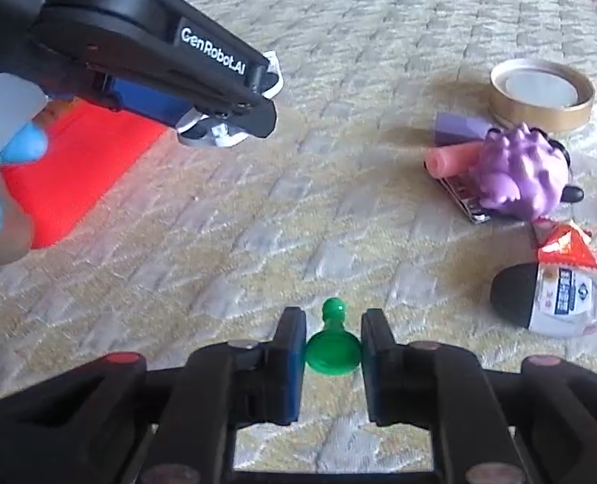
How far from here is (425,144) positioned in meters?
0.341

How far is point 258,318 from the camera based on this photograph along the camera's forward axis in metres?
0.255

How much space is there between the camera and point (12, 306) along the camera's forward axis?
27.5 cm

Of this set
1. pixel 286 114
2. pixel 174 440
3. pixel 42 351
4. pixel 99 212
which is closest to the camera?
pixel 174 440

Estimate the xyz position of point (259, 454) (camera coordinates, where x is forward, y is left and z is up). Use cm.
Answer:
(20.5, 1.6, -8.4)

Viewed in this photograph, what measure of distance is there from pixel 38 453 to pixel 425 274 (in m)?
0.225

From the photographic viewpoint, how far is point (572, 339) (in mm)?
224

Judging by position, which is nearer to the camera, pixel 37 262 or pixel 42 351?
pixel 42 351

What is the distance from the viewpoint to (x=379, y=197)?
1.015ft

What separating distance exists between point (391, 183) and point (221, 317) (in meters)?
0.129

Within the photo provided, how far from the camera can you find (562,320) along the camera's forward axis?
0.217m

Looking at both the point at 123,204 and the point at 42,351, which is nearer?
the point at 42,351

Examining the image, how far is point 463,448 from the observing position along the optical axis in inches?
2.55

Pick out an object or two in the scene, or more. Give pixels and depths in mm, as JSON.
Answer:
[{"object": "small green plastic pawn-shaped peg", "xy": [329, 341], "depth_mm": 134}]

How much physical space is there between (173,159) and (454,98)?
204mm

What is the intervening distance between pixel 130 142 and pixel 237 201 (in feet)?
0.305

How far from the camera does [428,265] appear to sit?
0.877ft

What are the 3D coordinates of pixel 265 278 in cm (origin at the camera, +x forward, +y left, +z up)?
(27.3, 1.6, -1.8)
